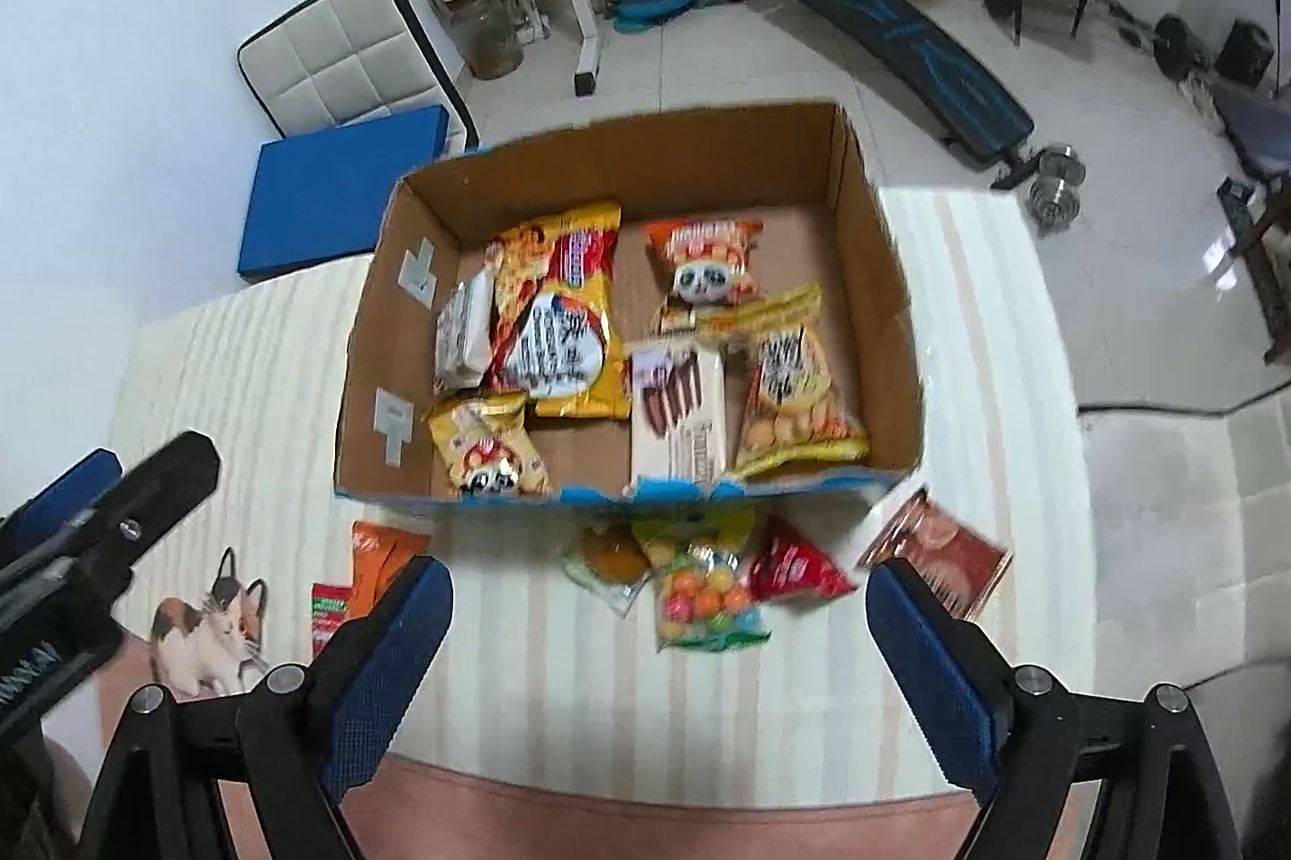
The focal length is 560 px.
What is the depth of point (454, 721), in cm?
34.4
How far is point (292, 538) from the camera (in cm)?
42.1
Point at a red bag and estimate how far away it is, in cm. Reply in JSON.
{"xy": [793, 566], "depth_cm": 31.3}
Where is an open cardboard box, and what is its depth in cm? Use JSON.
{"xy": [877, 301], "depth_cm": 30.9}
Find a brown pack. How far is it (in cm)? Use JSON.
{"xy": [941, 549], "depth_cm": 31.4}
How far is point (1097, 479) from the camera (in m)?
0.547
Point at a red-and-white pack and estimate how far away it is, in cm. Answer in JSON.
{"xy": [329, 608], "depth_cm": 38.8}
